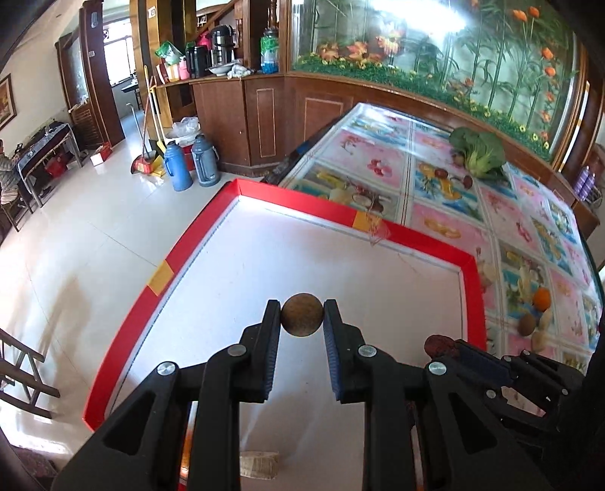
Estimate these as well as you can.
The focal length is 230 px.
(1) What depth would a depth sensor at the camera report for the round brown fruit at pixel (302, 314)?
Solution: 11.2 cm.
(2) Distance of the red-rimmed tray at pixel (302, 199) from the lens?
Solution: 22.0 cm.
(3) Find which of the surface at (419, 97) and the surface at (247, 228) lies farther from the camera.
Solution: The surface at (419, 97).
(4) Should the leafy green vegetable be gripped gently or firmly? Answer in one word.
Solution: Gently
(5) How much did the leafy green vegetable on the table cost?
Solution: Can't tell from the photo.
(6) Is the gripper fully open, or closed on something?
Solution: Closed on a round brown object.
